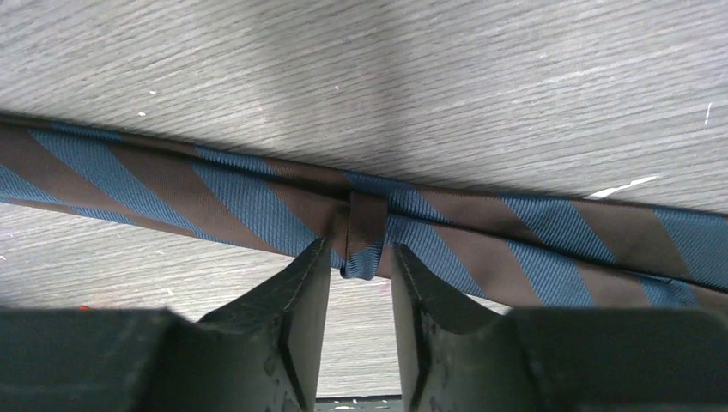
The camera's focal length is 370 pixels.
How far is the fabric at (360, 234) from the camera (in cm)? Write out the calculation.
Real span ≈ 4.4 cm
Opposite edges: (354, 277), (369, 175)
Span in pixels = √((369 - 354)² + (277 - 175)²) = 103 px
Depth = focal length × real span / span in pixels = 370 × 4.4 / 103 = 15.8 cm
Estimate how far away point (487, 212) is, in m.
0.15
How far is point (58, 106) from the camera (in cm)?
14.6
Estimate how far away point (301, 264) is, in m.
0.11
